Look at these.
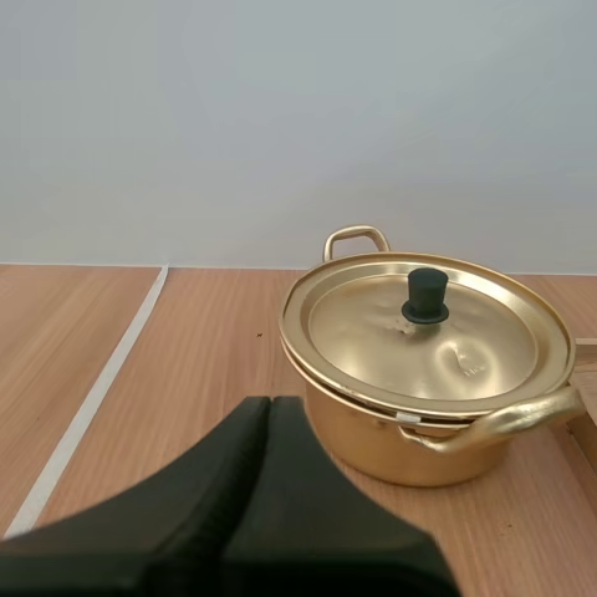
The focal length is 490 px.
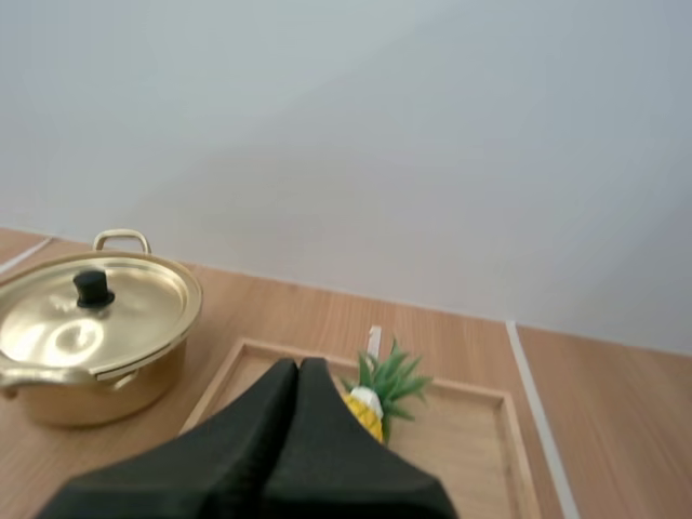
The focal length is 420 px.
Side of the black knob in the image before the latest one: right.
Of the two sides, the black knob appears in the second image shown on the left.
